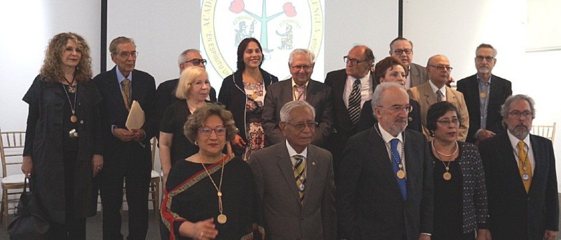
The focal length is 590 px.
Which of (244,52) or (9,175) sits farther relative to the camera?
(9,175)

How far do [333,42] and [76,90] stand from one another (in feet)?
11.1

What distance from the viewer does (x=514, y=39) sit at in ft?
25.6

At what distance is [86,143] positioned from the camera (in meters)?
3.83

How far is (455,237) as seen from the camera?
3.20 meters

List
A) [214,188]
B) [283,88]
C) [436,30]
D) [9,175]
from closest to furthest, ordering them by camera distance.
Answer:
[214,188] < [283,88] < [9,175] < [436,30]

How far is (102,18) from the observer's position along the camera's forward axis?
582cm

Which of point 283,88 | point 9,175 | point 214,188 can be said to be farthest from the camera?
point 9,175

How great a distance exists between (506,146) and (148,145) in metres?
2.42

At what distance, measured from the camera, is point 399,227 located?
9.51ft

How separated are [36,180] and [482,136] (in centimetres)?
320

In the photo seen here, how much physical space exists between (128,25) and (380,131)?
3618 millimetres

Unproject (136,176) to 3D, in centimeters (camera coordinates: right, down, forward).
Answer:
(-102, 40, 411)

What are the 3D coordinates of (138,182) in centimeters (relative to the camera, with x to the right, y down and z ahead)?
(-100, 44, 412)

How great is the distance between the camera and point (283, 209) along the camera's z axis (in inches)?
120

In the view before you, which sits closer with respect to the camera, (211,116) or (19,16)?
(211,116)

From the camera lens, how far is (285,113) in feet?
10.3

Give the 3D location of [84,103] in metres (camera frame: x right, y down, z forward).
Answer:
(-1.29, -0.11, 3.85)

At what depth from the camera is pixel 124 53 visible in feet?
13.6

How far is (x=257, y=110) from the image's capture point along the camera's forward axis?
4.12 meters

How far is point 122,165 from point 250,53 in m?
1.19

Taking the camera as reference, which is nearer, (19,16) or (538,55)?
(19,16)

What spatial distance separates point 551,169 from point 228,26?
3.54m
